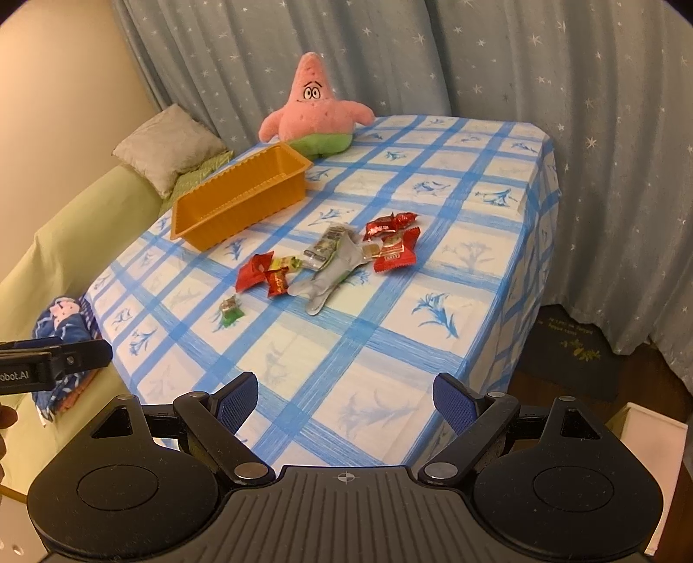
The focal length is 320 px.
<question>The point at (238, 248) — depth?</question>
<answer>The camera is separated from the point at (238, 248) by 515 mm.</answer>
<question>The point at (590, 209) — depth?</question>
<answer>The camera is separated from the point at (590, 209) by 704 mm.</answer>
<question>The point at (581, 445) — depth?</question>
<answer>The camera is separated from the point at (581, 445) by 56 mm.</answer>
<question>The point at (469, 416) — depth?</question>
<answer>The camera is separated from the point at (469, 416) by 97 mm.</answer>
<question>The point at (133, 84) — depth?</question>
<answer>The camera is separated from the point at (133, 84) by 1234 mm.</answer>
<question>The point at (79, 194) — depth?</question>
<answer>The camera is separated from the point at (79, 194) by 1143 mm.</answer>
<question>Need depth of the point at (322, 231) from the camera.</question>
<answer>The camera is separated from the point at (322, 231) by 482 mm.</answer>
<question>Please compute the straight-line distance between the point at (469, 416) and the point at (238, 248).</question>
<answer>Taking depth into account, the point at (469, 416) and the point at (238, 248) are 488 mm apart.</answer>
